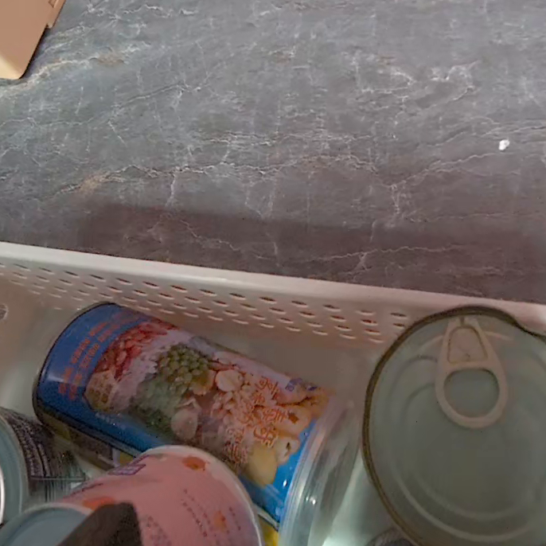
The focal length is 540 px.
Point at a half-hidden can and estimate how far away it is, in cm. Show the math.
Position in the image: (139, 388)
Edge pixels: (53, 344), (343, 493)
Apparent span = √((343 - 53)² + (493 - 344)²) = 326 px
Actual span ≈ 14.9 cm
Depth = focal length × actual span / apparent span = 540 × 14.9 / 326 = 24.7 cm
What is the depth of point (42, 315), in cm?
33.4
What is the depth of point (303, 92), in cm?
36.2
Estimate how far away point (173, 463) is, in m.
0.20
